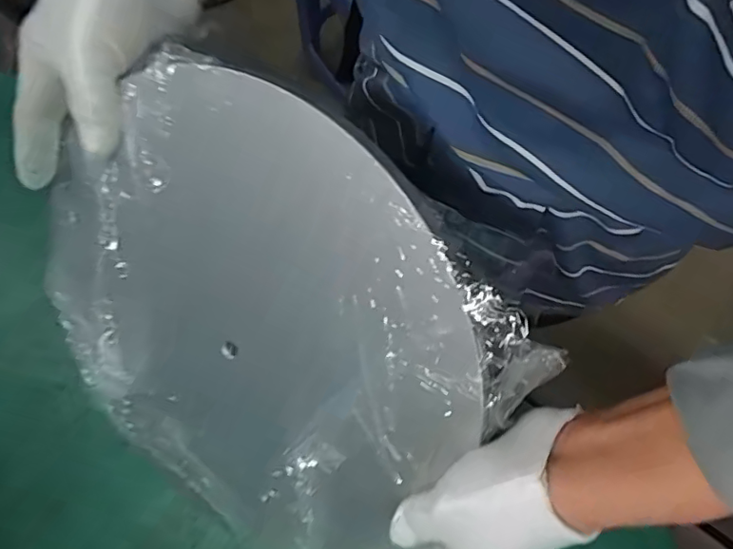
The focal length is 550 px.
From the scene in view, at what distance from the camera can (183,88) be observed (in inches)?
12.39

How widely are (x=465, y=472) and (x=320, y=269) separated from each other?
0.432 feet

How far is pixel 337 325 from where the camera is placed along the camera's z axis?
0.316 m

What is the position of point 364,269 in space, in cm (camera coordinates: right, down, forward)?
(0.0, -0.3, 29.3)

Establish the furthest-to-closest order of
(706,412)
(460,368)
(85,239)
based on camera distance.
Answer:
(85,239), (460,368), (706,412)

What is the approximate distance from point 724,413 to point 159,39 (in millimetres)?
355

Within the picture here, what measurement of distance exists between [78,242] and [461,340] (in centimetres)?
27.6

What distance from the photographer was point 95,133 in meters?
0.345

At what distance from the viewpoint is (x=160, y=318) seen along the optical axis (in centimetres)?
38.4

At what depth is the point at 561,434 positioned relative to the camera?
26.6 cm

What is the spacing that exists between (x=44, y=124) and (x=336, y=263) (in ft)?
0.679

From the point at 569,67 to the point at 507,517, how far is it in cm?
21.5

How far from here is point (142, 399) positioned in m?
0.431

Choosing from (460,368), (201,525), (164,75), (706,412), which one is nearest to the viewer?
(706,412)

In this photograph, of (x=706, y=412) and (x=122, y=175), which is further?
(x=122, y=175)

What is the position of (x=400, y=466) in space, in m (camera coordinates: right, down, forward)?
(0.021, 0.112, 0.322)

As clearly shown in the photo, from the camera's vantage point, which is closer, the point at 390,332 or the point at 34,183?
the point at 390,332

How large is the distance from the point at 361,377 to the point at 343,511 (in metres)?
0.102

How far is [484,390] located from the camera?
10.96 inches

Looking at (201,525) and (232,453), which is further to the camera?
(201,525)

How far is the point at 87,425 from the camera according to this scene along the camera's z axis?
0.559 meters

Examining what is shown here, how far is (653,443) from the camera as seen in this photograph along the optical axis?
23.3 cm

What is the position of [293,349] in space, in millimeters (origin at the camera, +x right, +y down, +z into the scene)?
(-43, 46, 342)
